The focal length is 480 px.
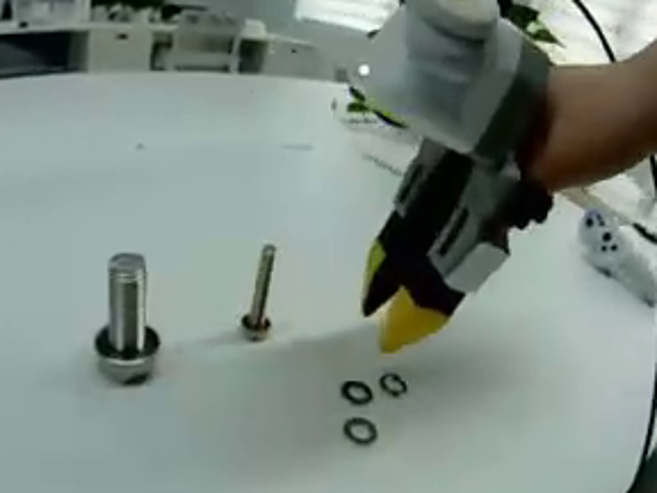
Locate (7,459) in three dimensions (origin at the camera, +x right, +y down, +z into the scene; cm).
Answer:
(-14.3, 9.4, 16.7)

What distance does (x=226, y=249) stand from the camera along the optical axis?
379 mm

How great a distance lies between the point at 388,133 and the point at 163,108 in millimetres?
422

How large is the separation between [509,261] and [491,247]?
1.035 ft

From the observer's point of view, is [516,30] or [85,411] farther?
[85,411]

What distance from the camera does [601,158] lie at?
20.1cm

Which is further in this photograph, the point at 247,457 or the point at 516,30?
the point at 247,457

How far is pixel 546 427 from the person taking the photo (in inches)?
11.25

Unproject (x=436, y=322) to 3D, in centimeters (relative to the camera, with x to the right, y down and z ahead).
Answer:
(5.9, 4.0, 25.6)

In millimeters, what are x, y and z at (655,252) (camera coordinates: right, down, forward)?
(669, -16, 818)

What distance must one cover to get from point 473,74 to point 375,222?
32.3 centimetres

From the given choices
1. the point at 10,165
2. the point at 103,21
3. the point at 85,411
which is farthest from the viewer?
the point at 103,21

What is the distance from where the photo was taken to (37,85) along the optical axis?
79.3 centimetres

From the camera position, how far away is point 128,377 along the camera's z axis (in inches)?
8.97

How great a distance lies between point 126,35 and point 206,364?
116.85 inches

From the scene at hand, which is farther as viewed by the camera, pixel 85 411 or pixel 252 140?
pixel 252 140

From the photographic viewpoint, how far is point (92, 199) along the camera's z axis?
15.92 inches

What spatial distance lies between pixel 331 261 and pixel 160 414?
0.703 feet

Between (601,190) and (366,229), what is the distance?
3.243 feet

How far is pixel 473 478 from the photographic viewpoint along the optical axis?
0.234 metres

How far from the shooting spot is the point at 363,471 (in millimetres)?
223

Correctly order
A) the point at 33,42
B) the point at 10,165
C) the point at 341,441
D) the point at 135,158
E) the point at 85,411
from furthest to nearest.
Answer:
the point at 33,42
the point at 135,158
the point at 10,165
the point at 341,441
the point at 85,411

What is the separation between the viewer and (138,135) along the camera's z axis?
59.3cm
